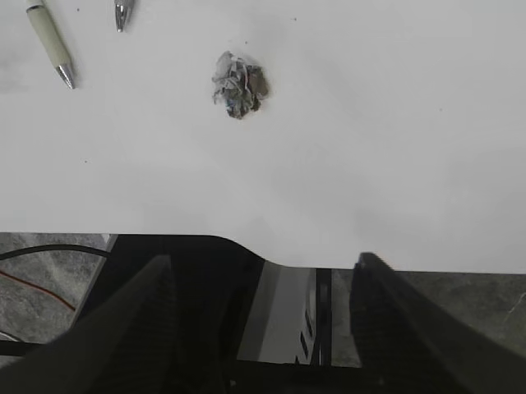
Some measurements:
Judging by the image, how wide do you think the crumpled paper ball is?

36mm

